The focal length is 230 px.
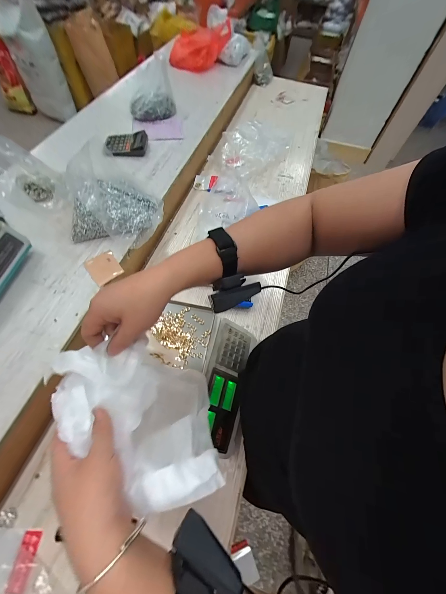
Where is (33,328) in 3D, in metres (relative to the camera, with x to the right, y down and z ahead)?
(-0.422, 0.070, 0.522)

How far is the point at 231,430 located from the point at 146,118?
1.114 metres

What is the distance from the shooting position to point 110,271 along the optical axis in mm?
600

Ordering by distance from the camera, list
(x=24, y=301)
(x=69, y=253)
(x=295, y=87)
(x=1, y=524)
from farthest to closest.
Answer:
(x=295, y=87) → (x=69, y=253) → (x=24, y=301) → (x=1, y=524)

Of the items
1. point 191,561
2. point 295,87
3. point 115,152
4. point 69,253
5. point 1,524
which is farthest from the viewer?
point 295,87

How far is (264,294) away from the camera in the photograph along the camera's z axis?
0.691 m

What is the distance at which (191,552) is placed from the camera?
0.210 metres

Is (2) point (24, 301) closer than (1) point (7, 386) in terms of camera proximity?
No

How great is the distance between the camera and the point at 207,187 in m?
0.910

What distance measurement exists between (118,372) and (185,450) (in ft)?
0.415

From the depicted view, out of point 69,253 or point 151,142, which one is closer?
point 69,253

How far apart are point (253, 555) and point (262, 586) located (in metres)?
0.101

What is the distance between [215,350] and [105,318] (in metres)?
0.287

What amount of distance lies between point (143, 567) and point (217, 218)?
66.7 cm

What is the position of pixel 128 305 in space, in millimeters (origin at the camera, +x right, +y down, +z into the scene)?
(-109, 10, 269)

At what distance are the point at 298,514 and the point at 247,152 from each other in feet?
3.375

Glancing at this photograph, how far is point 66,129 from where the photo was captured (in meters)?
1.035

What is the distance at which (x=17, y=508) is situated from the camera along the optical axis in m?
0.449

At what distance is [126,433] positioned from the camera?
0.277m

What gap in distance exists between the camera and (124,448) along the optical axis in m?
0.266

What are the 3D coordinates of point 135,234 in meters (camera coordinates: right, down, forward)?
(-0.232, -0.166, 0.618)

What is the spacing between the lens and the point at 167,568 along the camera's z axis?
0.692 ft

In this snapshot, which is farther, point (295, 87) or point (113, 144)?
point (295, 87)
